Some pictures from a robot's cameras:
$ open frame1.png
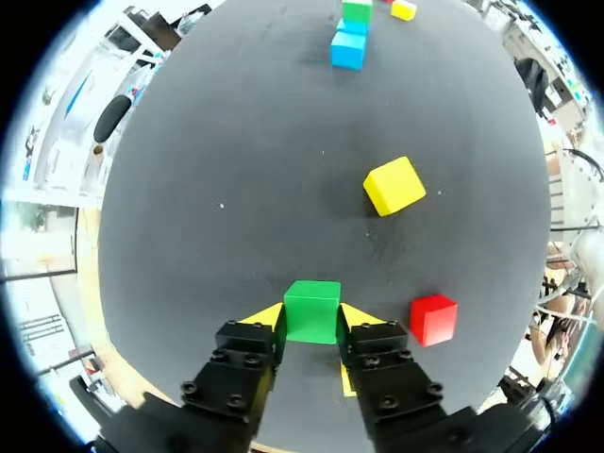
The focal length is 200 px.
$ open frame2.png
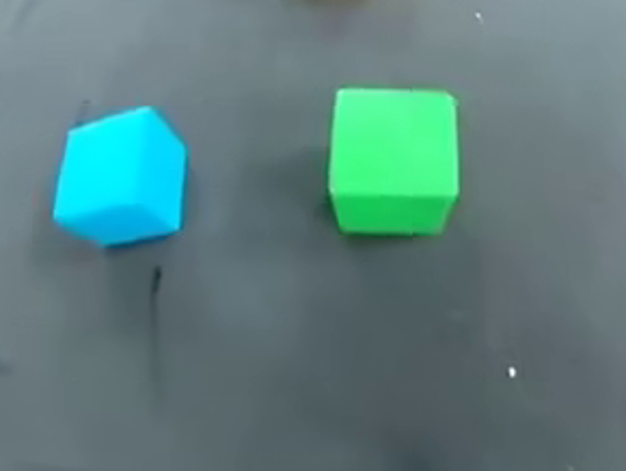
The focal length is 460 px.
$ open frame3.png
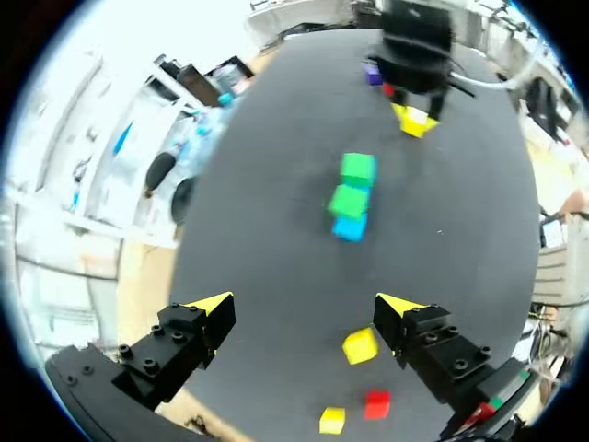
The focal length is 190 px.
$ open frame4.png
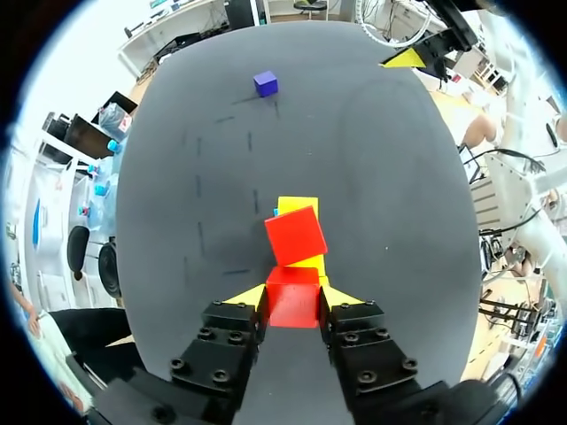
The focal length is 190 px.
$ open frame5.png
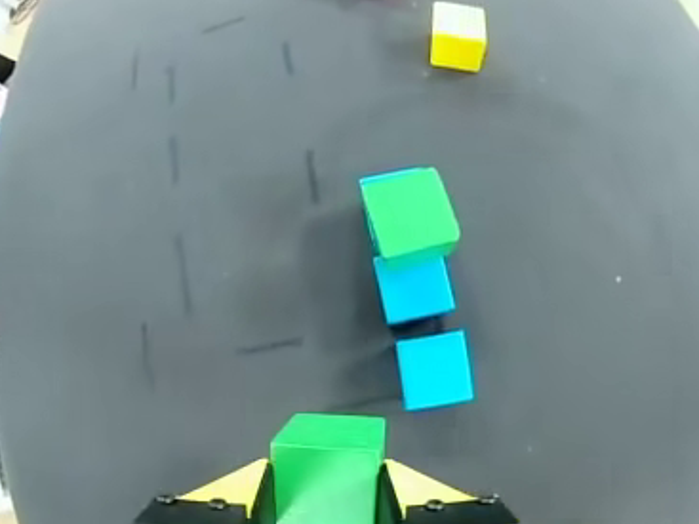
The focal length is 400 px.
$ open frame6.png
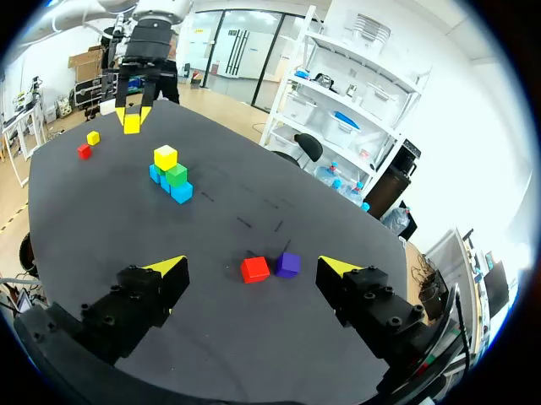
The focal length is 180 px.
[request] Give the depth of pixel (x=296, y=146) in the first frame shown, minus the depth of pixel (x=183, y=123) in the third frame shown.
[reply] -1.075 m.
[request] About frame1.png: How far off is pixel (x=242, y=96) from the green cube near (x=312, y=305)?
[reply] ~0.200 m.
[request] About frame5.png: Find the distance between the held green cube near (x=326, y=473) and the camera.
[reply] ~0.097 m.
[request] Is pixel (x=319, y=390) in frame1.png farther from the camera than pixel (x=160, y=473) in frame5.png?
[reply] Nope.
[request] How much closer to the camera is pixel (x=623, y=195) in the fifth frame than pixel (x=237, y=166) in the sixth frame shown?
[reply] 0.250 m.
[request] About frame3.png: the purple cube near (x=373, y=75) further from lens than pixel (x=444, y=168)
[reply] Yep.
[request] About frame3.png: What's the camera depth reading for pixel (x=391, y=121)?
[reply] ~0.261 m.
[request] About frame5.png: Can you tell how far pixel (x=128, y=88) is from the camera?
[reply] ~0.251 m.
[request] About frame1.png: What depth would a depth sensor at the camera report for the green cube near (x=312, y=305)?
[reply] ~0.103 m.
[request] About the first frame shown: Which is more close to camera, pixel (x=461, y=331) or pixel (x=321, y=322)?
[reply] Pixel (x=321, y=322).
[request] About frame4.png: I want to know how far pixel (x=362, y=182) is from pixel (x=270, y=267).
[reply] ~0.163 m.
